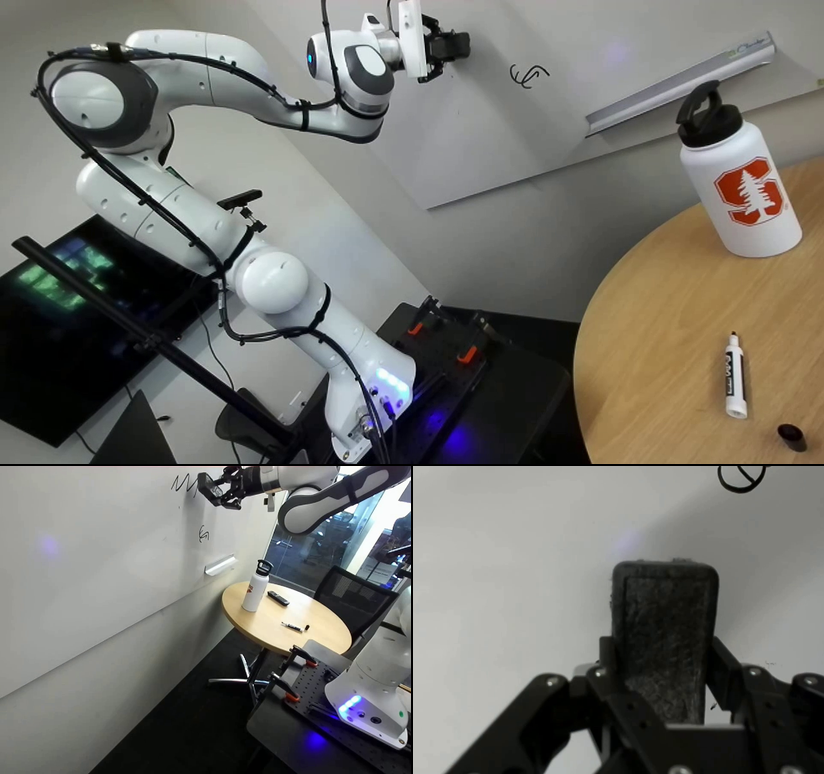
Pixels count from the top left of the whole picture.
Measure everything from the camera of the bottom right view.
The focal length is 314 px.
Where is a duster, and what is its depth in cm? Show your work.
Location: (665, 629)
Edges: (612, 636), (709, 644)
Span in the image = √((709 - 612)² + (644 - 636)²) = 97 px
True span ≈ 4.6 cm
Depth = focal length × true span / span in the image = 314 × 4.6 / 97 = 14.9 cm
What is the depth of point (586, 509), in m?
0.24
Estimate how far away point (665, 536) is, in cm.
24.4
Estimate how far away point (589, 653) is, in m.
0.26
